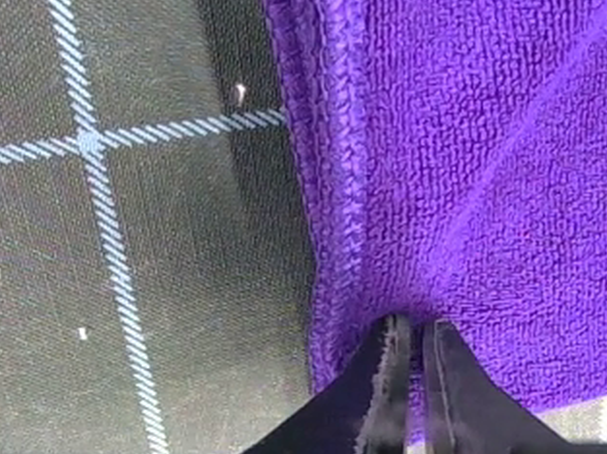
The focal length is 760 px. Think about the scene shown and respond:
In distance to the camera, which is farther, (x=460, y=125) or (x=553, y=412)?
(x=553, y=412)

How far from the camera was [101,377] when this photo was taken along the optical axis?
0.146 meters

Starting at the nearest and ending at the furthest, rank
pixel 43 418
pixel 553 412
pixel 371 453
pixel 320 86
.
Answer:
pixel 371 453 < pixel 320 86 < pixel 43 418 < pixel 553 412

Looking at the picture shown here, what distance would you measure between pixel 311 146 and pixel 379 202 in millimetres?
15

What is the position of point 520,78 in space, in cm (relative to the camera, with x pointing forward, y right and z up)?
(12.7, 3.7, 2.6)

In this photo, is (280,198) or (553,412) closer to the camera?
(280,198)

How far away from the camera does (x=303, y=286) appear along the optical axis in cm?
14.9

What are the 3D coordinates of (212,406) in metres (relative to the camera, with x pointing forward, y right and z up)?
(0.154, -0.017, -0.035)

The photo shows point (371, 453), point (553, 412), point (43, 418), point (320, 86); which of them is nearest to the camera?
point (371, 453)

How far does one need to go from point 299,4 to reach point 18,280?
66 mm

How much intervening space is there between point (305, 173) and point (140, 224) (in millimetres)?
29

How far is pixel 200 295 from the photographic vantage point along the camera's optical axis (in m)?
0.145

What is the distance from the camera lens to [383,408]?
10.1 cm

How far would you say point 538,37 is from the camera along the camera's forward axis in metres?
0.125

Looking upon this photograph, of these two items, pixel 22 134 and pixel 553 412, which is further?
pixel 553 412

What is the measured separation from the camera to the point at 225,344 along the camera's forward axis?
0.149m

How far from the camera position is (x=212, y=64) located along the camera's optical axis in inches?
5.12

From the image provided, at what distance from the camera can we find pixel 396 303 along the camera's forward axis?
0.139m

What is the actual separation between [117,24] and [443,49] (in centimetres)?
5.1

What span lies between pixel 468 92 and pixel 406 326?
0.044 meters

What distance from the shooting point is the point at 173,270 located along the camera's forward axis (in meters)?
0.142

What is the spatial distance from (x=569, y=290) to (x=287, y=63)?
70mm

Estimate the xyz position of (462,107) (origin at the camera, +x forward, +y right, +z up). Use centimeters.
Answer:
(12.6, 2.7, 2.0)
